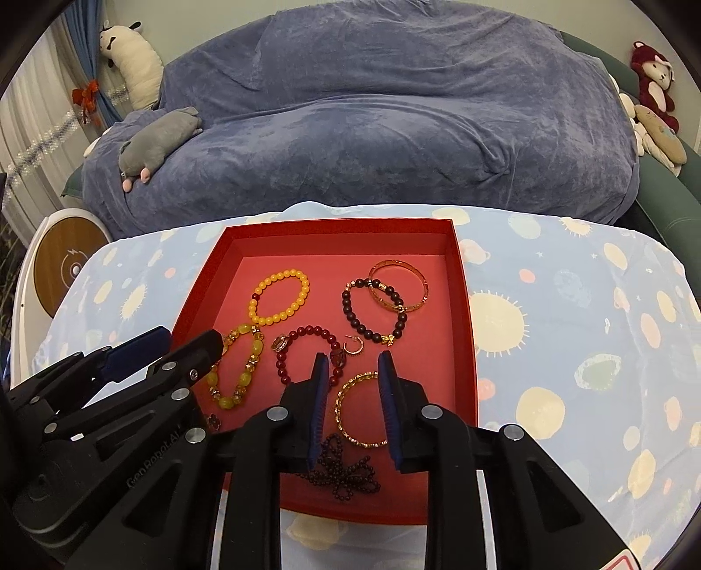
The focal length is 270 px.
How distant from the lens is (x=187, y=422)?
0.226 feet

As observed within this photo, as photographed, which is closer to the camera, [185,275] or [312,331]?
[312,331]

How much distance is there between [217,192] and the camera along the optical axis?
736 mm

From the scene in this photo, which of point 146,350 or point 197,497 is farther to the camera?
point 146,350

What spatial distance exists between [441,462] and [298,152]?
30.06 inches

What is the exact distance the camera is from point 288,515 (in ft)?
0.485

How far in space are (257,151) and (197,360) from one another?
2.490 ft

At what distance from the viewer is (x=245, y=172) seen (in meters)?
0.696

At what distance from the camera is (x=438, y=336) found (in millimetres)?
220

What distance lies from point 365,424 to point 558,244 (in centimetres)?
30.1

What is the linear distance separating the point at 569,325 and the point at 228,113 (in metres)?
1.406

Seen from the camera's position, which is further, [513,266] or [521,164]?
[521,164]

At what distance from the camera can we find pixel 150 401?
7.2cm

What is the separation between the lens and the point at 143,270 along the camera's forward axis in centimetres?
34.0

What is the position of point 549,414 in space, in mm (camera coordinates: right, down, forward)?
(160, 96, 161)

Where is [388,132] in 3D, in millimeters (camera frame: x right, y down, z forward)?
(97, -431, 622)

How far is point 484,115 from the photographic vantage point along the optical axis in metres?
0.640
